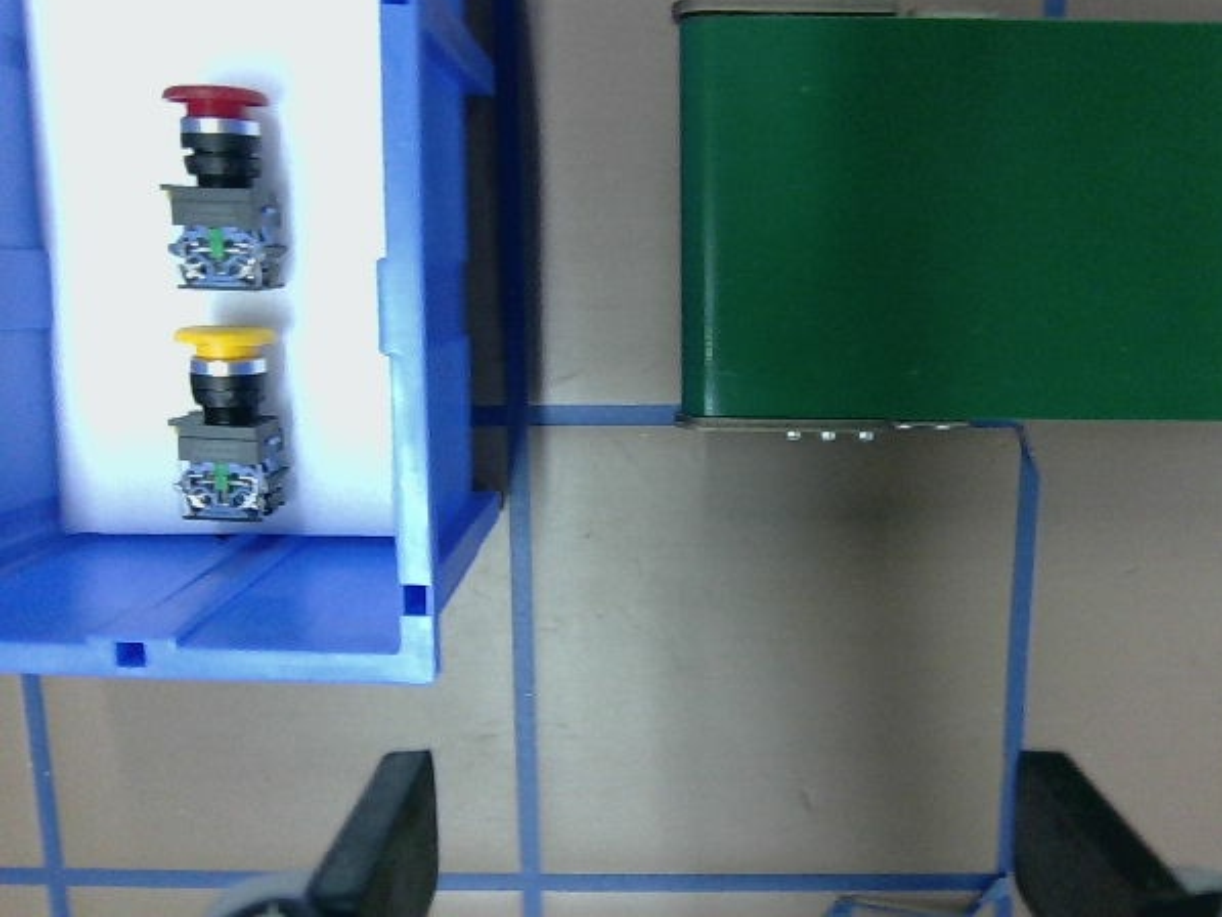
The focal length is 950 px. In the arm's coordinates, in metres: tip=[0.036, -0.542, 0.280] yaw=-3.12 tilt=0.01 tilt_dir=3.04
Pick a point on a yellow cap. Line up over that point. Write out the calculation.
Yellow cap: at (215, 342)
Going straight down, the gripper lands at: (685, 481)
Offset right in the image ≈ -0.184 m
Offset up in the image ≈ 0.070 m
Image right, in the arm's axes = (cos(yaw), sin(yaw)) = (cos(-3.12), sin(-3.12)) = (-1.000, -0.022)
Image up, in the arm's axes = (-sin(yaw), cos(yaw)) = (0.022, -1.000)
Move = offset right × image right + offset up × image up = -0.184 × (-1.000, -0.022) + 0.070 × (0.022, -1.000) = (0.186, -0.066) m
Target = tip + move = (0.036, -0.542) + (0.186, -0.066) = (0.222, -0.608) m
Distance to move = √(0.186² + (-0.066)²) = 0.197 m
Lined up before the move (within 0.02 m)? 0.197 ≥ 0.02, so no
